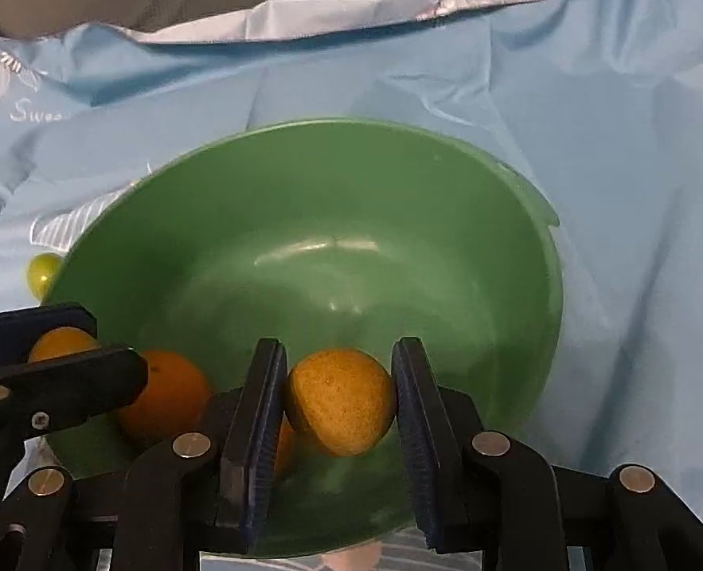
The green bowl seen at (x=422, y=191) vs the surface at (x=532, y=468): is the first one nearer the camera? No.
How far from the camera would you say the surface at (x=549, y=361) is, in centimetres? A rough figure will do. 14 centimetres.
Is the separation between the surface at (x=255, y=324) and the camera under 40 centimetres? Yes.
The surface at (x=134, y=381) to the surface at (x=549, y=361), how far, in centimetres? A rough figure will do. 12 centimetres.
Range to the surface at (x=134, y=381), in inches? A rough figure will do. 5 inches.
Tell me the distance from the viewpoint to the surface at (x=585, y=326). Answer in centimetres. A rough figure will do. 24 centimetres.
